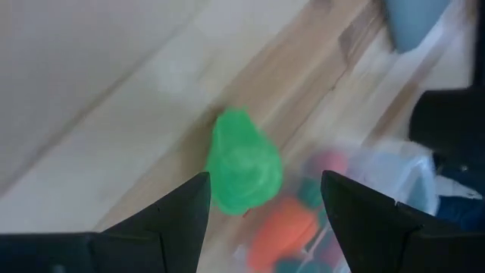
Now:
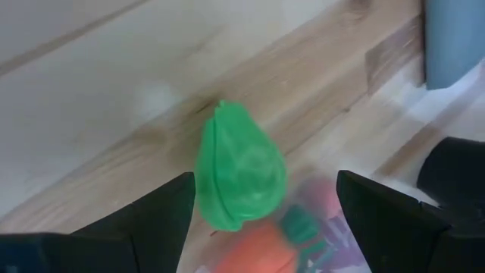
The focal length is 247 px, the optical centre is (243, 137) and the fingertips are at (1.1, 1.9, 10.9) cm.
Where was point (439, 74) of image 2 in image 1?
[405, 39]
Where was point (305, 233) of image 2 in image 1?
[319, 198]
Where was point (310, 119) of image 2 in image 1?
[303, 104]
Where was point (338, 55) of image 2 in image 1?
[316, 45]
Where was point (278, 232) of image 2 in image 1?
[297, 201]
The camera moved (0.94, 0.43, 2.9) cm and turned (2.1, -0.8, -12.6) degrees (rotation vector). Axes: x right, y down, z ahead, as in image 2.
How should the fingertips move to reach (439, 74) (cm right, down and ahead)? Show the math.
Same point in image 1: (405, 39)
Lens distortion: small
With the camera's turn undone = (405, 39) rotated by (-2.1, 0.8, 12.6) degrees = (425, 86)
Disparity in x = 425 - 439 = -14 px
Pixels from centre = 425 - 243 = 182 px
Depth = (focal length * move right - pixels from centre * move ahead) / disparity = (247 * 0.94 - 182 * 2.9) / (-14) = (232.18 - 527.8) / (-14) = -295.62 / (-14) = 21.1 cm
Right of the camera ≈ 16.9 cm
Down from the camera ≈ -5.5 cm
Offset = (right, down, depth) - fingertips = (16.9, -5.5, 21.1) - (1.1, 1.9, 10.9) = (15.8, -7.4, 10.2) cm
Between the fingers? no
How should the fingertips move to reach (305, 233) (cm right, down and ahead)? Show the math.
Same point in image 1: (319, 198)
Lens distortion: small
With the camera's turn undone = (319, 198) rotated by (-2.1, 0.8, 12.6) degrees = (307, 224)
Disparity in y = 224 - 233 = -9 px, too small to triangulate
Depth by eye ≈ 15.9 cm
Right of the camera = (x - centre x) * depth / focal length = (305 - 243) * 15.9 / 247 = 4.0 cm
Down from the camera = (y - centre y) * depth / focal length = (233 - 137) * 15.9 / 247 = 6.2 cm
Offset = (right, down, depth) - fingertips = (4.0, 6.2, 15.9) - (1.1, 1.9, 10.9) = (2.9, 4.3, 5.0) cm
Between the fingers? no
